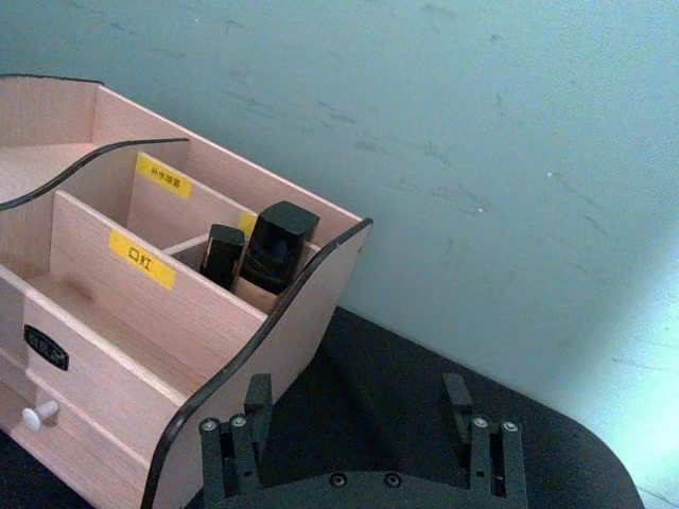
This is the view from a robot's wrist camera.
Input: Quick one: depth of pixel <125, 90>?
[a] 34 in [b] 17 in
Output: [b] 17 in
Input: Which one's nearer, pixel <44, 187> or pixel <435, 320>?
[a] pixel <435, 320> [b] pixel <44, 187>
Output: [b] pixel <44, 187>
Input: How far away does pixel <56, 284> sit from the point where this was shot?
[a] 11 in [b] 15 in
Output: [a] 11 in
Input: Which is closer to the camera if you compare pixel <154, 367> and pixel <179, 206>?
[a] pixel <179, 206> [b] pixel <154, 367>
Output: [b] pixel <154, 367>
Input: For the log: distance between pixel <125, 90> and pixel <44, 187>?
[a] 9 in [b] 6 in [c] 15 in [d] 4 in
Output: [a] 9 in
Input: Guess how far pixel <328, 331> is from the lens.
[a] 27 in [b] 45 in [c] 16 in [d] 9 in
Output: [c] 16 in
